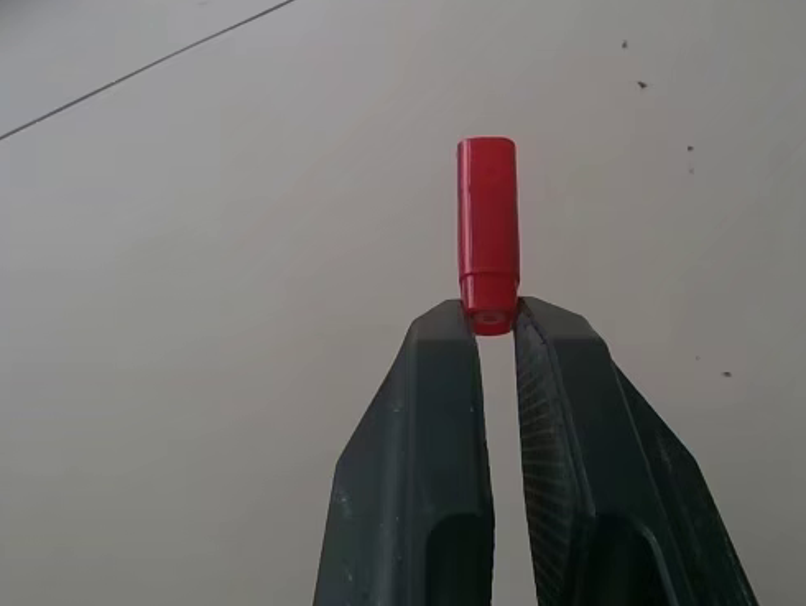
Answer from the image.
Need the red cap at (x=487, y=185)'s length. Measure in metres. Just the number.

0.032

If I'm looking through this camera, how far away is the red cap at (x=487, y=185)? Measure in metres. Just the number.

0.102

